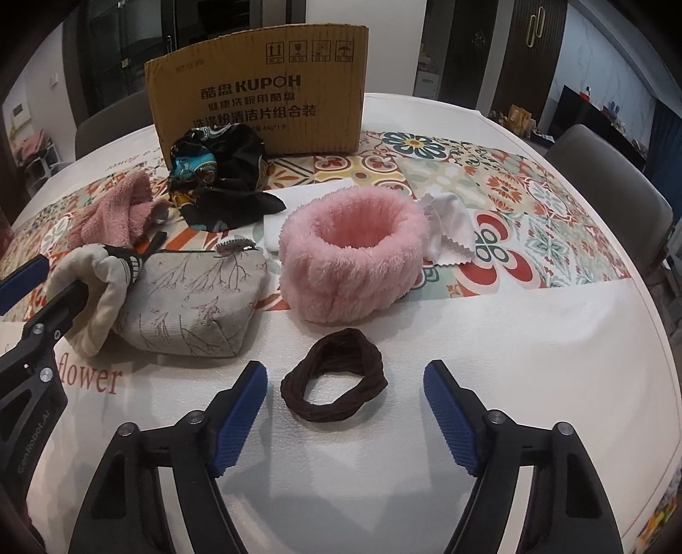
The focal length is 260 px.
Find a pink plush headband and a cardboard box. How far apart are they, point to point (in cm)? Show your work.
Pink plush headband: at (354, 260), depth ≈ 10.9 cm
Cardboard box: at (256, 90), depth ≈ 18.6 cm
Offset in the image plane ≈ 20.3 cm
Depth offset = 18.6 − 10.9 = 7.7 cm
Total distance = √(offset in the image plane² + depth offset²) = √(20.3² + 7.7²) = 21.7 cm
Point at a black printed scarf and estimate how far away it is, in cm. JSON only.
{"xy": [222, 171], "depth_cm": 19.9}
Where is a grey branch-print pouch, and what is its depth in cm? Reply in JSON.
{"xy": [196, 298], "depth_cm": 12.9}
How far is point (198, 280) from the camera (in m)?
0.14
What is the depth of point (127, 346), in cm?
12.7
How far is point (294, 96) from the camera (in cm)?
19.9
